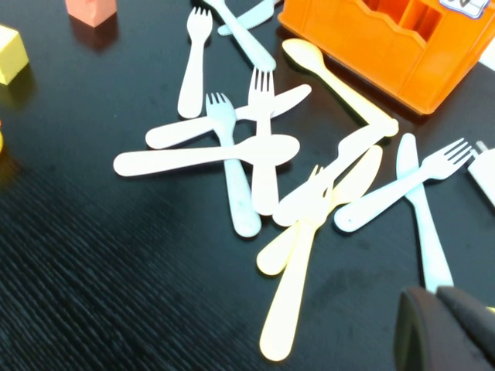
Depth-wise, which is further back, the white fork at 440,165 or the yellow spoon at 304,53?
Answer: The yellow spoon.
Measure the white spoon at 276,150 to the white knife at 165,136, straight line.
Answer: ~98 millimeters.
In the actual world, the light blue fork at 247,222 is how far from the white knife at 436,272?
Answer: ~152 millimeters.
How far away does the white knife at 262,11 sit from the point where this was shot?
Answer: ~523 millimeters.
